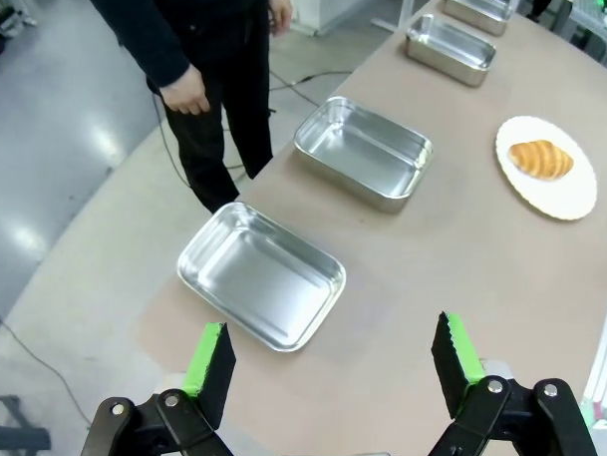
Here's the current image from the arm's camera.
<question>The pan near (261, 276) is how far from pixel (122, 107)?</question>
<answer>approx 189 centimetres</answer>
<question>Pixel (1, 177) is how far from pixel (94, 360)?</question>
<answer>approx 143 centimetres</answer>
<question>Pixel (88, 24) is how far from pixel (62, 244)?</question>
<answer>approx 213 centimetres</answer>
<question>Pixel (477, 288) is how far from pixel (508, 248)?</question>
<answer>approx 9 centimetres</answer>
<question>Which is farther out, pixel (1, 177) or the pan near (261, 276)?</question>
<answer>I'd go with pixel (1, 177).</answer>
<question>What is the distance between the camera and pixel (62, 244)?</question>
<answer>The depth is 151 centimetres.</answer>
